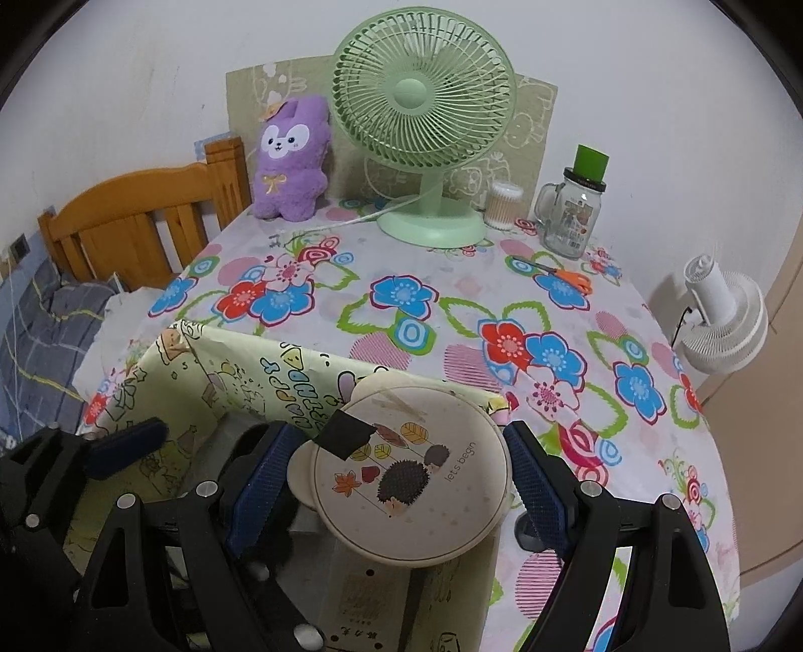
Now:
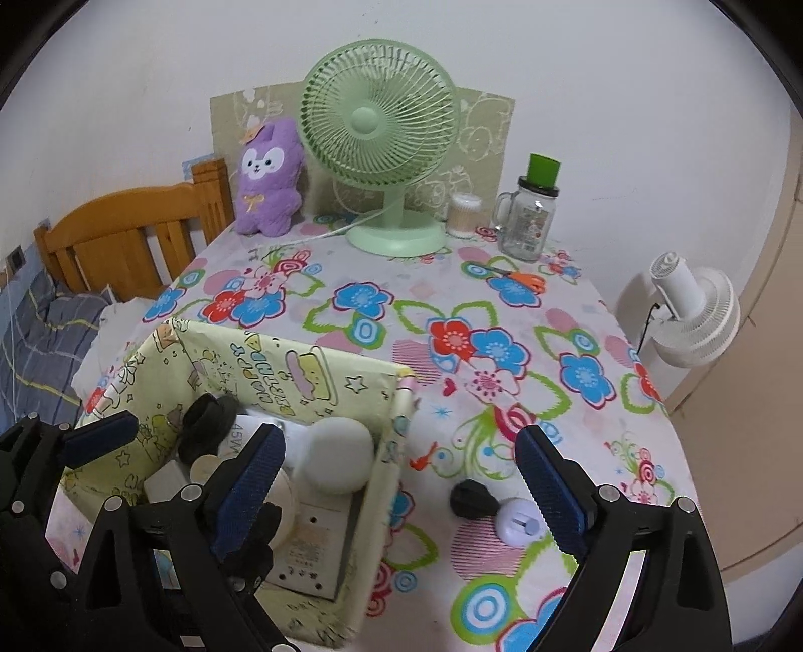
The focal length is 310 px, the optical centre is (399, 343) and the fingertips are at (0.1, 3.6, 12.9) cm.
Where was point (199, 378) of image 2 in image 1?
[216, 393]
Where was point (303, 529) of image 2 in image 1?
[358, 584]
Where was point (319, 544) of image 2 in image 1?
[378, 599]
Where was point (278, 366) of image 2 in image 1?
[326, 389]
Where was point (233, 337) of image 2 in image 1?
[263, 350]
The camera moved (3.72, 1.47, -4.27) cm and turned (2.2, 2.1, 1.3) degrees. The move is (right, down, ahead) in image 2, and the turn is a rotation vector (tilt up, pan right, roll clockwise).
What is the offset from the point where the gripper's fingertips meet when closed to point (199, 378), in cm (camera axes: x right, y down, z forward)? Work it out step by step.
Same point in image 1: (216, 393)
Lens distortion: large, but it has little effect on this depth
With the camera's turn undone = (216, 393) rotated by (-2.2, -2.1, -1.3) degrees = (200, 411)
Disparity in y = 411 - 378 = 33 px
Pixels from centre = 411 - 343 = 68 px
Depth = (focal length * move down - pixels from centre * move ahead) / disparity = (310 * 1.47 - 68 * (-4.27)) / 33 = (455.7 - (-290.36)) / 33 = 746.06 / 33 = 22.6 cm
Right of the camera ≈ -17.2 cm
Down from the camera ≈ 3.1 cm
From the fingertips = (right, down, depth) - fingertips = (-17.2, 3.1, 22.6) - (0.1, 3.6, 12.9) = (-17.3, -0.5, 9.7) cm
If I closed now, would that point be between the fingertips? no
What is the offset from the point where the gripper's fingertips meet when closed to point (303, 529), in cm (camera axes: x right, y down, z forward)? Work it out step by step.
Same point in image 1: (358, 584)
Lens distortion: too large to triangulate
Depth ≈ 16.2 cm
Right of the camera ≈ -6.0 cm
Down from the camera ≈ 11.7 cm
From the fingertips = (right, down, depth) - fingertips = (-6.0, 11.7, 16.2) - (0.1, 3.6, 12.9) = (-6.1, 8.1, 3.3) cm
If I closed now, would that point be between the fingertips? no
